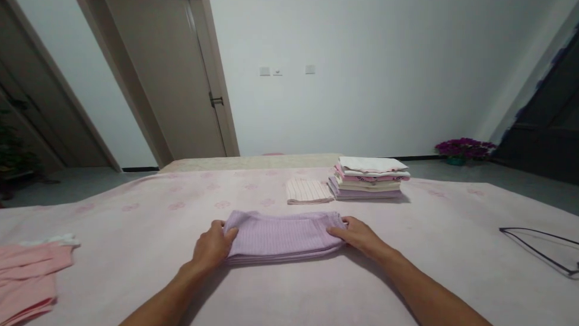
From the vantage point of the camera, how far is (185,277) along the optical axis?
0.269 metres

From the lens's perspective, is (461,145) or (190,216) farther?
(461,145)

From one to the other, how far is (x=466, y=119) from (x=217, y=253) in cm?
274.0

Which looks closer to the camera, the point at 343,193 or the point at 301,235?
the point at 301,235

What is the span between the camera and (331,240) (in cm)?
38.7

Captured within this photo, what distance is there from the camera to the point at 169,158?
2.163 m

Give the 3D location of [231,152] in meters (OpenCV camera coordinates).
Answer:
(-0.686, -0.159, 2.193)

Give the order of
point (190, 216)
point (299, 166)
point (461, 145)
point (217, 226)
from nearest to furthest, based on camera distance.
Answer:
point (217, 226)
point (190, 216)
point (299, 166)
point (461, 145)

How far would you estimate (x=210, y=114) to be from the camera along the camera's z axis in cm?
203.6

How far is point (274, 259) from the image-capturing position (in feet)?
1.172

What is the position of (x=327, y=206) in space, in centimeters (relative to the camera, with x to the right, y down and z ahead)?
(11.8, 18.1, 56.8)

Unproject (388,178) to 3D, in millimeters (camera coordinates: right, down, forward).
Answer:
(296, 62, 555)

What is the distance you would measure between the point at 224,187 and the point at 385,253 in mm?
601

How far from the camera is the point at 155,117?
202.5cm

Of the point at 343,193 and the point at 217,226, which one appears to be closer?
the point at 217,226

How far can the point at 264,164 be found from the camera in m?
0.978

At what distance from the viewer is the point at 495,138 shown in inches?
84.68

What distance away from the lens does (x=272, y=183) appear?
0.754 meters

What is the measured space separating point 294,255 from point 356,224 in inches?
6.09

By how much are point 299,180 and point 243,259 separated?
404 mm

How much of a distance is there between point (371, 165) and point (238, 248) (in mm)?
482

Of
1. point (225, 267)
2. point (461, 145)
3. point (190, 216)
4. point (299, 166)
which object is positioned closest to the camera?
point (225, 267)

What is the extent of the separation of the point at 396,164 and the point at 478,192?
0.365m
